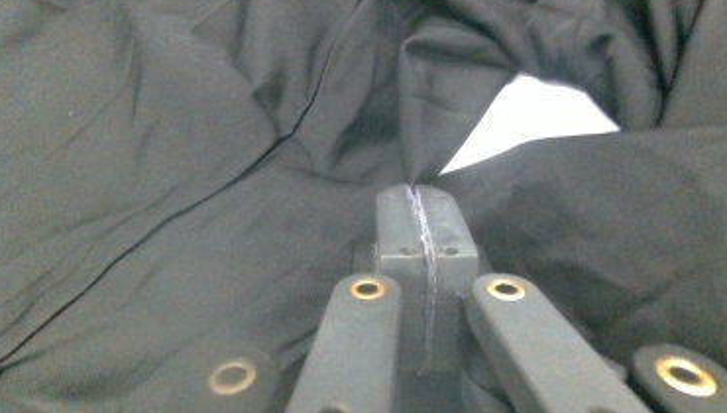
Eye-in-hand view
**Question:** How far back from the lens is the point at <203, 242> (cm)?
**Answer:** 14.2cm

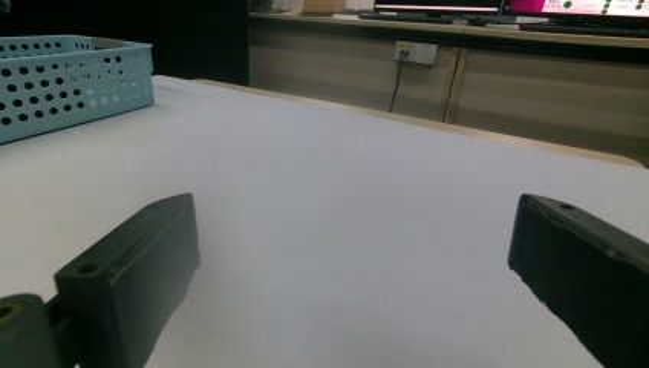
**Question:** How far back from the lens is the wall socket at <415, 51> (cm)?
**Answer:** 138.1cm

